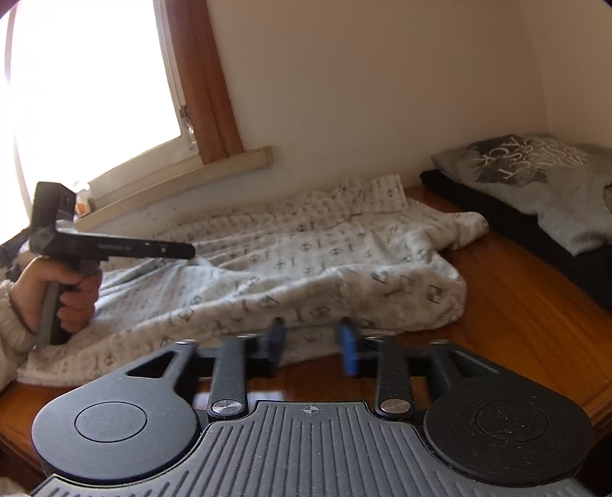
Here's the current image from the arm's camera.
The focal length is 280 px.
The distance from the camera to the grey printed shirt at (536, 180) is 21.5 cm.
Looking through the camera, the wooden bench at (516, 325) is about 13.9 cm away.
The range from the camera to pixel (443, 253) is 23.1 cm.
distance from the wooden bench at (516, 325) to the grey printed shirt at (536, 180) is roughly 17.7 cm
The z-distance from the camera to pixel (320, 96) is 38.0 cm.
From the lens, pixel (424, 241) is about 20.2 cm away.
